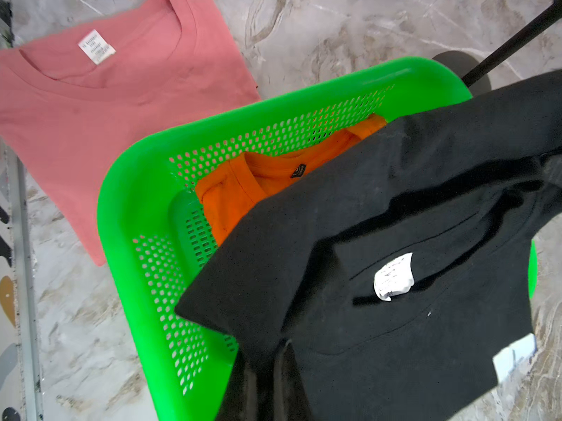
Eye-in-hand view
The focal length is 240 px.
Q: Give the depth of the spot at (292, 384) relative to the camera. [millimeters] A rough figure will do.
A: 67
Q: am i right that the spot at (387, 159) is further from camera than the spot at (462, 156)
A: No
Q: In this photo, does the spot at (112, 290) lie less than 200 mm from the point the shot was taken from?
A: No
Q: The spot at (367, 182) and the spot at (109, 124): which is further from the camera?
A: spot at (109, 124)
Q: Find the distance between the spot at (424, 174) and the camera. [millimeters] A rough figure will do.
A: 140
